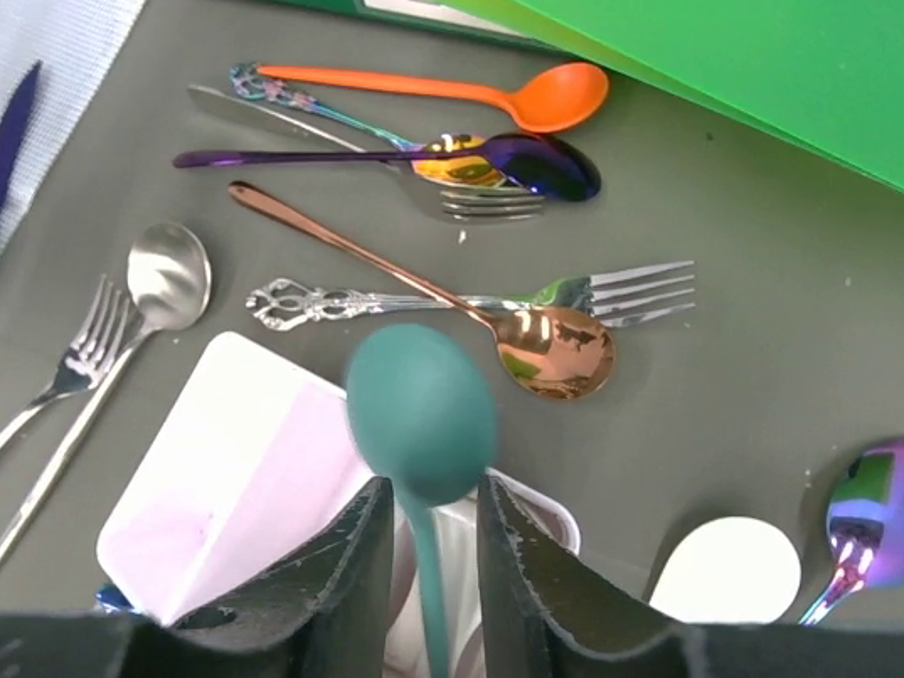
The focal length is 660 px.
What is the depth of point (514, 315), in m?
0.286
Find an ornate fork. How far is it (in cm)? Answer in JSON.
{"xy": [285, 303], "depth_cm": 31.6}
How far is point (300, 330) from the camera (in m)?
0.313
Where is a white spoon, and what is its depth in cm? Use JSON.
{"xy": [733, 572], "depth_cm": 25.0}
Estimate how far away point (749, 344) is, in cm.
28.1
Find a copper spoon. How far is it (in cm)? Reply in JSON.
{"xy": [554, 349], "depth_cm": 26.9}
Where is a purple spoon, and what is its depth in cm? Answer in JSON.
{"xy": [891, 512], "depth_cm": 25.0}
